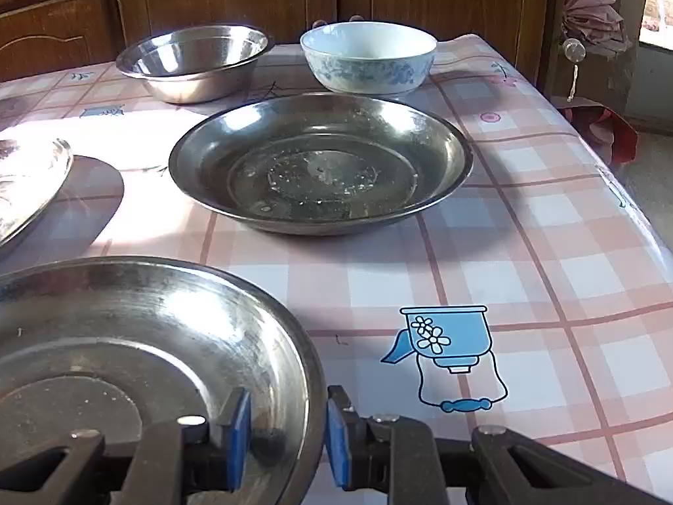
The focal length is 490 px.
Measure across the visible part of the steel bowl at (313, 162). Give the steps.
True span ≈ 20.7 cm
Opposite edges: (168, 163), (471, 163)
Apparent span = 471 - 168 = 303 px
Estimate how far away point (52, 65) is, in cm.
79.9
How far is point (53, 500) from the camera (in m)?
0.061
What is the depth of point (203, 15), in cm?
73.3
